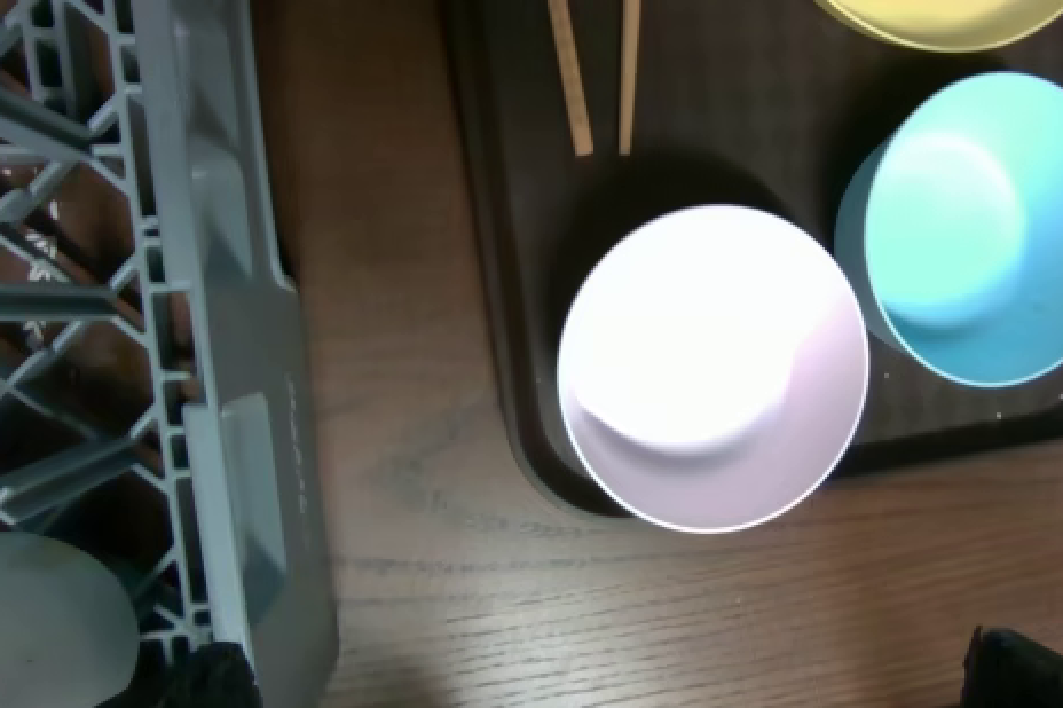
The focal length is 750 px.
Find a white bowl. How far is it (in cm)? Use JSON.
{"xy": [713, 354], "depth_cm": 31.3}
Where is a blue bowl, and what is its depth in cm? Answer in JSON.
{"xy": [983, 237], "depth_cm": 33.4}
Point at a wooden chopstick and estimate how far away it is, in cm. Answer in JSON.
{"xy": [576, 79], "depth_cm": 29.0}
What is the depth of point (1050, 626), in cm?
37.6
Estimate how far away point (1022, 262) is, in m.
0.332
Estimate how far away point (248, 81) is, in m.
0.237
